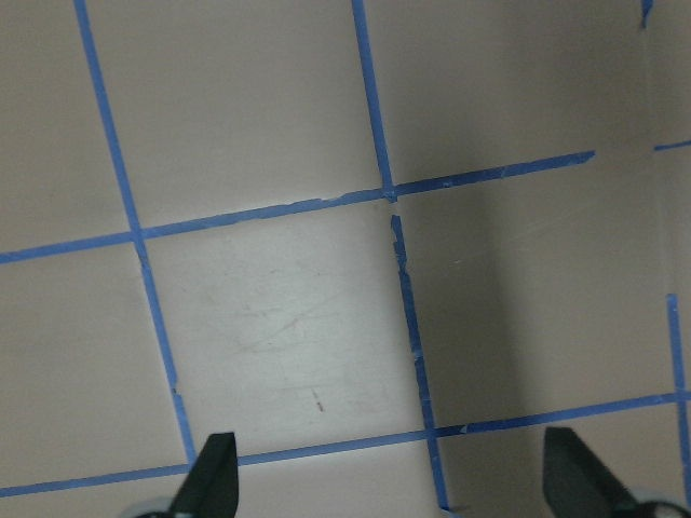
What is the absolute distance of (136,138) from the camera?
455mm

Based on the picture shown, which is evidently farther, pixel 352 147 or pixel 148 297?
pixel 148 297

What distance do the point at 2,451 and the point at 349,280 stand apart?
1.314ft

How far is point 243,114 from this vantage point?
1.472 ft

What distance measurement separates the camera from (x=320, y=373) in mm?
487

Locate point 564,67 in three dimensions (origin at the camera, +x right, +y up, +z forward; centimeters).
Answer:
(18.7, 16.8, 43.4)

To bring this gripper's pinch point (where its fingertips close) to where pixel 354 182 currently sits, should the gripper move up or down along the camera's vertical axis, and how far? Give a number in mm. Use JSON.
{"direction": "up", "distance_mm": 129}

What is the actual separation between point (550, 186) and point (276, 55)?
0.269 m

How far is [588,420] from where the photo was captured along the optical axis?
485 millimetres

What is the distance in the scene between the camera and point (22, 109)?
453 millimetres

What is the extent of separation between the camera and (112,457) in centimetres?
50.8

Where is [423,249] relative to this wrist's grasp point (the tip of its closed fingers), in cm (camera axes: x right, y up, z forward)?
(5.7, 6.8, 30.3)

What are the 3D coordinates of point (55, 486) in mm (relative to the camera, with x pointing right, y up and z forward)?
(-304, -234, 517)

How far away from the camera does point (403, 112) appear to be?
444mm

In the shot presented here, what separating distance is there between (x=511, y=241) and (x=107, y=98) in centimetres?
38.8

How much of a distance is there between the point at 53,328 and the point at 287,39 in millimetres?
354

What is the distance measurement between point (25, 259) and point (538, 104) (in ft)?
1.627

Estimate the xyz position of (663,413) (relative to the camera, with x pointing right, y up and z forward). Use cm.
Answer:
(30.4, -14.8, 48.1)

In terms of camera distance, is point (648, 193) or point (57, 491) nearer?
point (648, 193)

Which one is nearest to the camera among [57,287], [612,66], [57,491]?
[612,66]

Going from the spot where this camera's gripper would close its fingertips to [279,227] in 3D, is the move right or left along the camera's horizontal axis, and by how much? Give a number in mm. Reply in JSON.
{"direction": "left", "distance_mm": 77}

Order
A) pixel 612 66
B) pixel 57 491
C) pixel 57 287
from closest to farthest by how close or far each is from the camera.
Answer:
pixel 612 66 → pixel 57 287 → pixel 57 491

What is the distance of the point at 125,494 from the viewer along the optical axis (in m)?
0.515

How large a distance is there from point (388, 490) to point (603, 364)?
24.4 centimetres

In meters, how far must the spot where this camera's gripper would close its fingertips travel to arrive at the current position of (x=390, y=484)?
0.382

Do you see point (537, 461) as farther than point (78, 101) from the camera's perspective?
Yes

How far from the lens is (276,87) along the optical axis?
444mm
